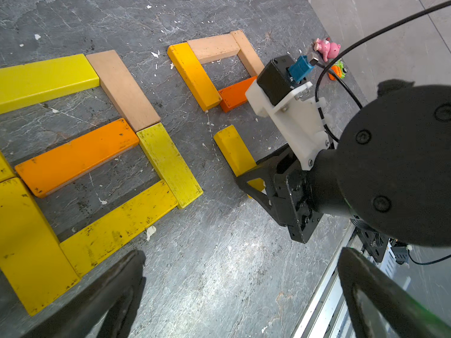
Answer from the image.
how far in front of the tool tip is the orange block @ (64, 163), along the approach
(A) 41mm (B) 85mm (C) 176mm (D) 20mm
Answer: B
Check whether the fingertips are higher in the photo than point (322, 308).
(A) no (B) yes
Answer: B
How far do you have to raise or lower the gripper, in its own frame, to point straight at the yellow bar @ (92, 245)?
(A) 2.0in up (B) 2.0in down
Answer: B
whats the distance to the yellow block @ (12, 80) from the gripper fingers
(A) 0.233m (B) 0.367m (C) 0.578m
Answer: A
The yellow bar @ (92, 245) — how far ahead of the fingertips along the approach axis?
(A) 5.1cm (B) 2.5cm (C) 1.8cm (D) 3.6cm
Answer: A
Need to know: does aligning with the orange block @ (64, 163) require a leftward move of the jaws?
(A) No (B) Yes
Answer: B
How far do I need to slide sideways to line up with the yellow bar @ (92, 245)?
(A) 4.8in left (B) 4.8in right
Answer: A
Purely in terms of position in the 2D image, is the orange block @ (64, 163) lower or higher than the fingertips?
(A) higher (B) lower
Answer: A
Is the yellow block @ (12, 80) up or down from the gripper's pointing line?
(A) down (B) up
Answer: B
